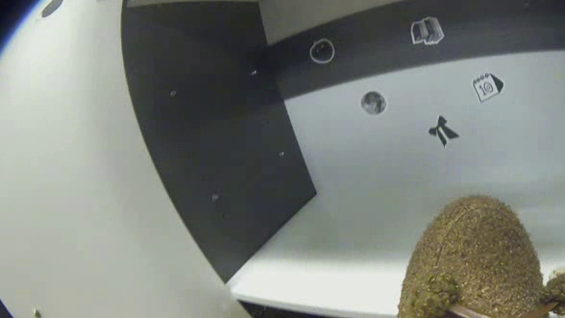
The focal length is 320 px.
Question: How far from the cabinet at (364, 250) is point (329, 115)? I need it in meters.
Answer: The distance is about 0.273 meters.

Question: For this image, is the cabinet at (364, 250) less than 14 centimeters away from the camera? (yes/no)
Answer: No

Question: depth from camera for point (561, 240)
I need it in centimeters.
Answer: Around 18.4 centimeters.

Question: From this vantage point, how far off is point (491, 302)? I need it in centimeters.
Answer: 8.2 centimeters, roughly.

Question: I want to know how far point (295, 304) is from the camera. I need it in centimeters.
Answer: The depth is 28.0 centimeters.

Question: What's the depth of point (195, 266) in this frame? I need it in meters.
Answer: Close to 0.335 meters.

